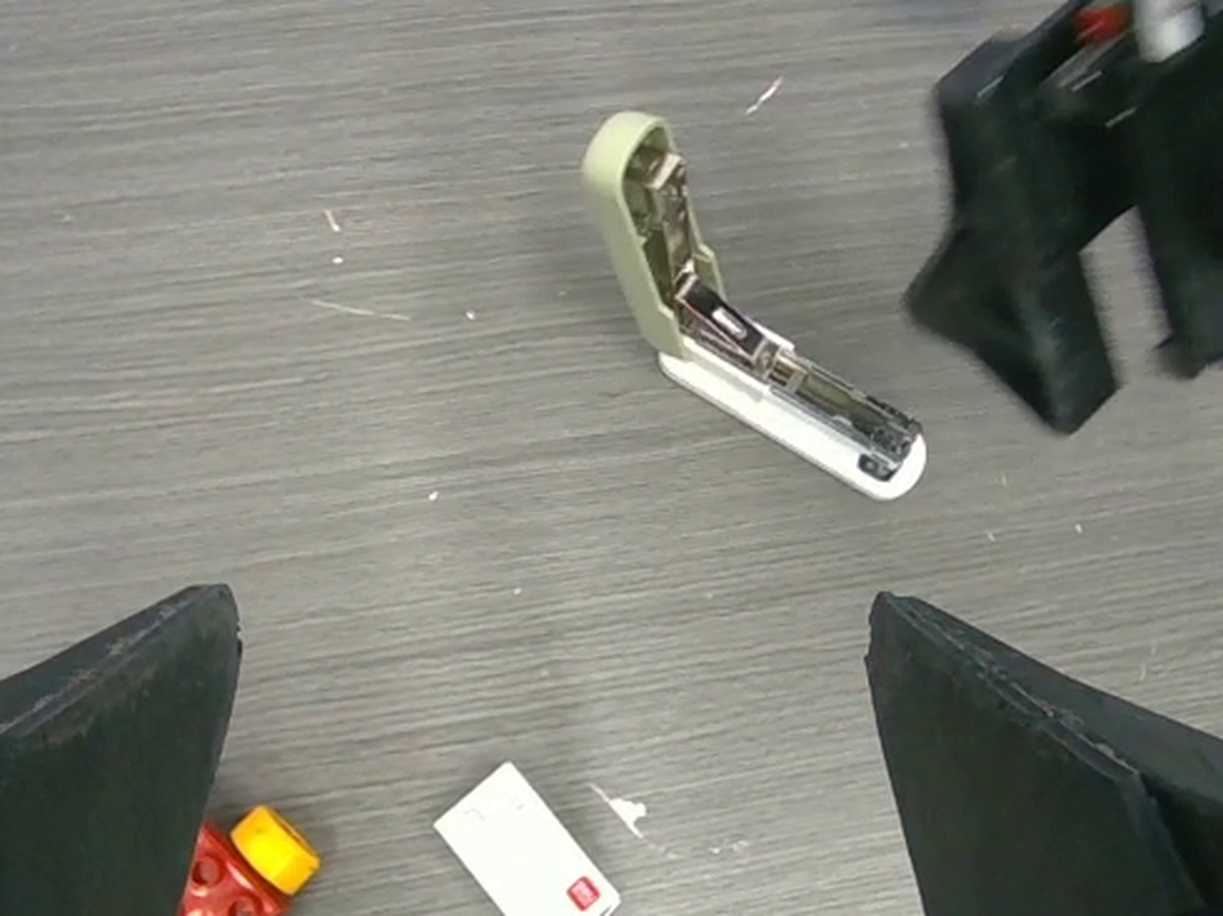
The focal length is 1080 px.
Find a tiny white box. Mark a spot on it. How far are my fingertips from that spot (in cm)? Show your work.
Where the fingertips would meet: at (546, 607), depth ~ 14.9 cm
Tiny white box: at (542, 882), depth ~ 33.3 cm
Ahead = object depth - fingertip depth = 33.3 - 14.9 = 18.4 cm
Right of the fingertips ~ -0.5 cm
Down from the fingertips ~ 10.8 cm
Straight-line distance = sqrt(ahead**2 + right**2 + down**2) = sqrt(18.4**2 + (-0.5)**2 + 10.8**2) = 21.3 cm
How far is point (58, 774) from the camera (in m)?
0.096
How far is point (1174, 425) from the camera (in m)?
0.414
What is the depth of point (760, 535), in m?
0.389
